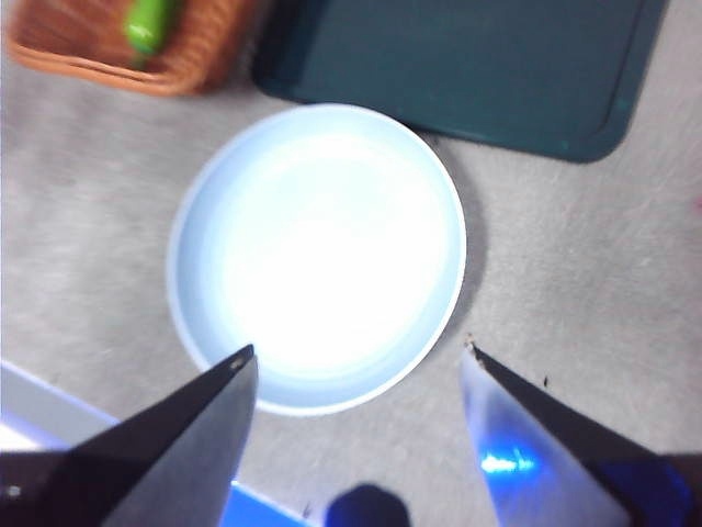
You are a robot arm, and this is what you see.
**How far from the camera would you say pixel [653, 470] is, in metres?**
0.061

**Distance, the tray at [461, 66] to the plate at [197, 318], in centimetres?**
24.8

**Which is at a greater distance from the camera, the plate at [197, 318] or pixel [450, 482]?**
plate at [197, 318]

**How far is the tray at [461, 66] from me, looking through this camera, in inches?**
13.0

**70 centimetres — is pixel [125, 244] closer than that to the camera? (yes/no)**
yes

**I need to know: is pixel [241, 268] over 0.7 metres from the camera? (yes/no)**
no

